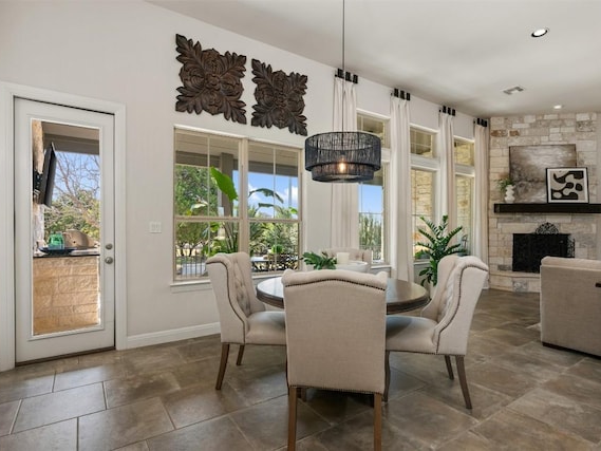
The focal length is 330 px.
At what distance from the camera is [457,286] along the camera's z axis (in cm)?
213

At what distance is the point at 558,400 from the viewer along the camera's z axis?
2.28m

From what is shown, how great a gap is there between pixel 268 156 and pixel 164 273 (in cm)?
189

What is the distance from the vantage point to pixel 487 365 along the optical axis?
9.41 ft

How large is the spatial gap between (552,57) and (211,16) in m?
4.34

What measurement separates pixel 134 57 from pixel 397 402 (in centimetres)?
385

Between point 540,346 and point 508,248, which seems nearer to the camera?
point 540,346

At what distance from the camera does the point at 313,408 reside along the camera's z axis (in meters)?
2.20

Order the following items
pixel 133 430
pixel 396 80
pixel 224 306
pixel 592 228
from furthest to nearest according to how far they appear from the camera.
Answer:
pixel 592 228 > pixel 396 80 > pixel 224 306 > pixel 133 430

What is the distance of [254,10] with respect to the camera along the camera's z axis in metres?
3.45

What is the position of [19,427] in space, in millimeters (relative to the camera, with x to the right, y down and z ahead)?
(-1661, 1194, 2002)

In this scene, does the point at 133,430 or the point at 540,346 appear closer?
the point at 133,430

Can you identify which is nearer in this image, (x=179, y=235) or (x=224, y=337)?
(x=224, y=337)

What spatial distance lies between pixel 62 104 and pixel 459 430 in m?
3.99

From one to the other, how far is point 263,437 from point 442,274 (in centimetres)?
182

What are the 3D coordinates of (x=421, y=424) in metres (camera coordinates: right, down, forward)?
(0.74, 1.20, 2.01)

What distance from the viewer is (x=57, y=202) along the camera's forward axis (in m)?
3.13

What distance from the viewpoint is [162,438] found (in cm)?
188

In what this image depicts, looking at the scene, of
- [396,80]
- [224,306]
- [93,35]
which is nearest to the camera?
[224,306]

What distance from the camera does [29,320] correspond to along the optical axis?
294 centimetres

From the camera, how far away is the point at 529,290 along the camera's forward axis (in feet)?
20.3

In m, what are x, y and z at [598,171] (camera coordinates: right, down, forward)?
(5.82, -1.05, 6.45)

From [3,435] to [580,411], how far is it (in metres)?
3.51
